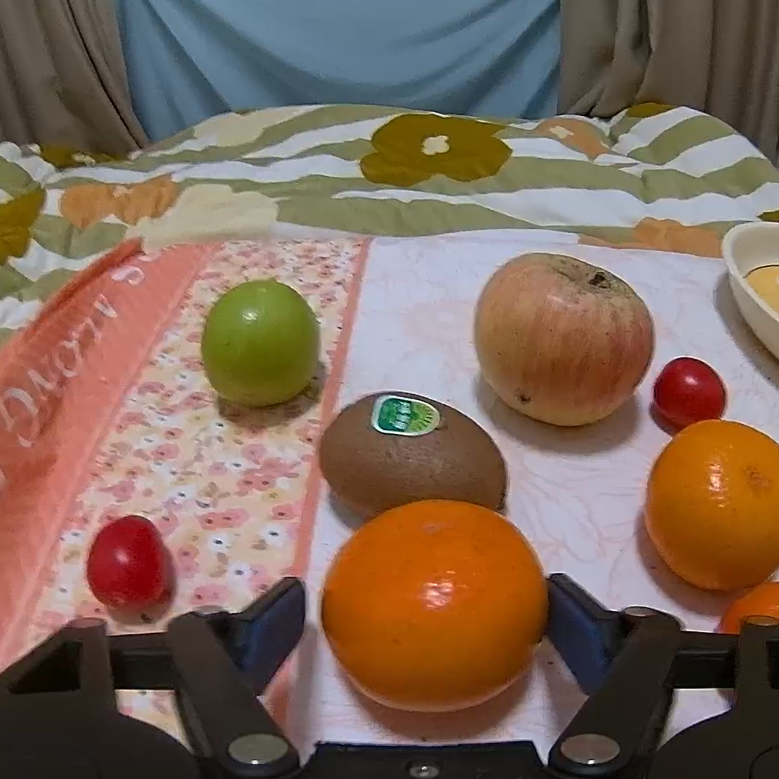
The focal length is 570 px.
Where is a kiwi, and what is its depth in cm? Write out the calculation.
Position in the image: (411, 457)
Endpoints: (319, 460), (497, 447)
Size in pixels = √((497 - 319)² + (460 - 447)²) = 178 px
Physical size ≈ 6.0 cm
Depth = focal length · physical size / size in pixels = 570 · 6.0 / 178 = 19.2 cm
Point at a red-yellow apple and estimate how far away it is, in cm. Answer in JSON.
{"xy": [562, 337], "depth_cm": 19.0}
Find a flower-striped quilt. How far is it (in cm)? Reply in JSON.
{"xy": [358, 178], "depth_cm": 84.0}
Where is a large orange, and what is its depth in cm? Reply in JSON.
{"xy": [434, 604], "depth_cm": 12.8}
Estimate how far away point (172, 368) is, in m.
0.27
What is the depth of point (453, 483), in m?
0.17
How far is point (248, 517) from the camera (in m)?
0.20
